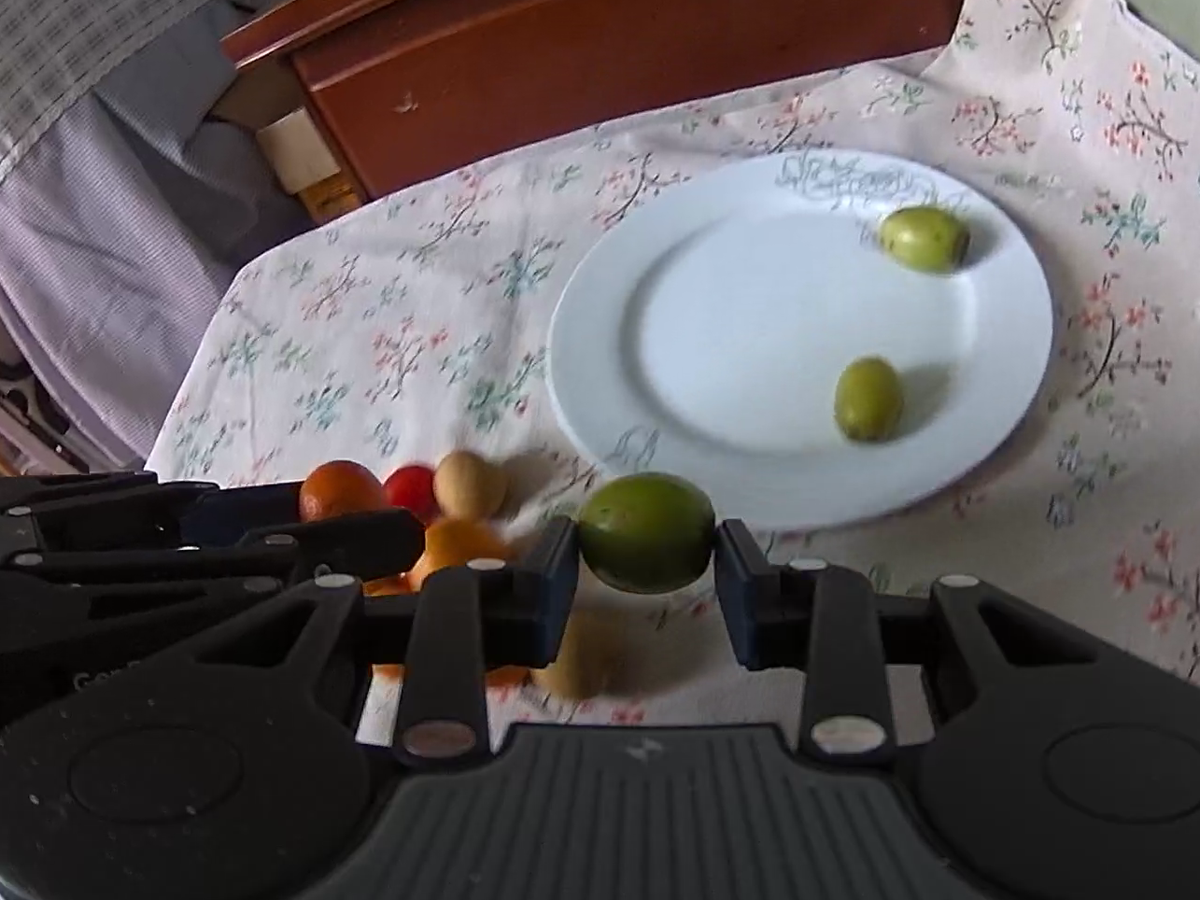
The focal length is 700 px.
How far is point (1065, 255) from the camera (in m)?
0.257
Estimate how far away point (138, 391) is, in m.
0.577
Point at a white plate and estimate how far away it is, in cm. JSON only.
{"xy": [745, 341], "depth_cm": 27.7}
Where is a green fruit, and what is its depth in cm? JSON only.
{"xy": [646, 530], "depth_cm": 13.6}
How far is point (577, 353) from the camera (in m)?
0.287
